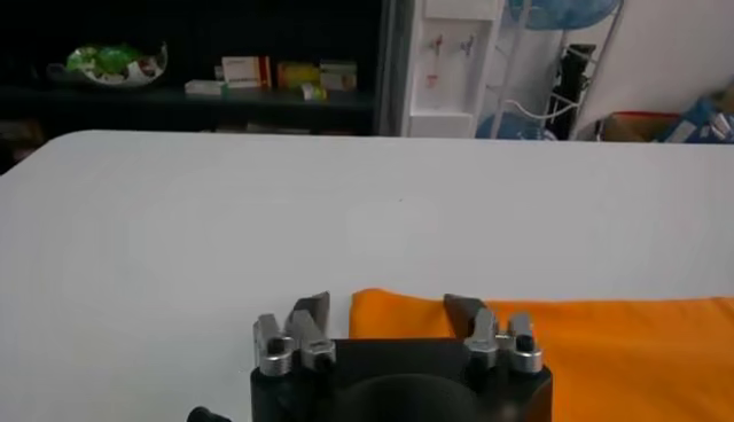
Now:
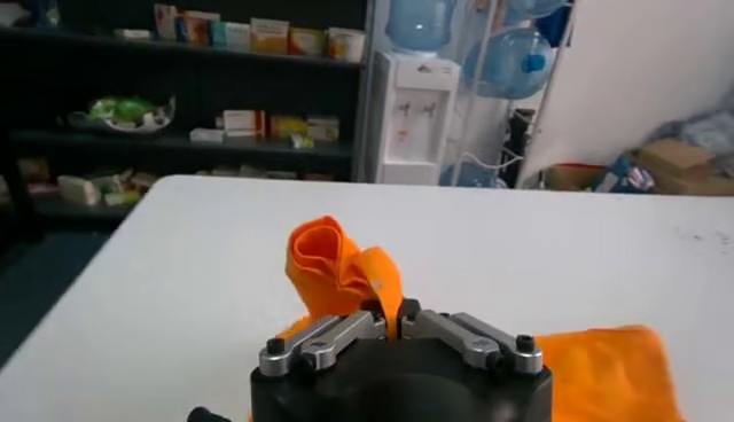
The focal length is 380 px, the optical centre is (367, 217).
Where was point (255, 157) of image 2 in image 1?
[261, 112]
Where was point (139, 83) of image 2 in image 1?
[125, 28]
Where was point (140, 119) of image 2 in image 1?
[125, 70]
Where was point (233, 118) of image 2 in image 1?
[233, 67]
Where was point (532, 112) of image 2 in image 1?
[593, 48]
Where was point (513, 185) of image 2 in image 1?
[565, 138]
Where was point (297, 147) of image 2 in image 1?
[307, 98]
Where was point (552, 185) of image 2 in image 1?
[610, 137]
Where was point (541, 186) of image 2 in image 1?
[598, 138]
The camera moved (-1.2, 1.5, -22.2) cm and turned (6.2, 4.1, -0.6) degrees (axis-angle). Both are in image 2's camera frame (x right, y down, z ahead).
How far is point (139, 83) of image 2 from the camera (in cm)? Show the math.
Match in image 1: (125, 28)
Lens distortion: small
Corrected for the turn = (125, 28) rotated by (-6.2, -4.1, 0.6) degrees = (100, 67)
Shift in x = 100 - 139 = -39 px
Pixels from centre = 100 - 367 = -267 px
Depth = (focal length * move right - pixels from centre * move ahead) / shift = (380 * (-1.2) - (-267) * (-22.2)) / (-39) = (-456 - 5927.4) / (-39) = -6383.4 / (-39) = 163.7 cm
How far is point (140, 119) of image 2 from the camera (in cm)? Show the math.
Match in image 1: (125, 70)
Lens distortion: small
Corrected for the turn = (125, 70) rotated by (-6.2, -4.1, 0.6) degrees = (96, 107)
Shift in x = 96 - 140 = -44 px
Pixels from centre = 96 - 367 = -271 px
Depth = (focal length * move right - pixels from centre * move ahead) / shift = (380 * (-1.2) - (-271) * (-22.2)) / (-44) = (-456 - 6016.2) / (-44) = -6472.2 / (-44) = 147.1 cm
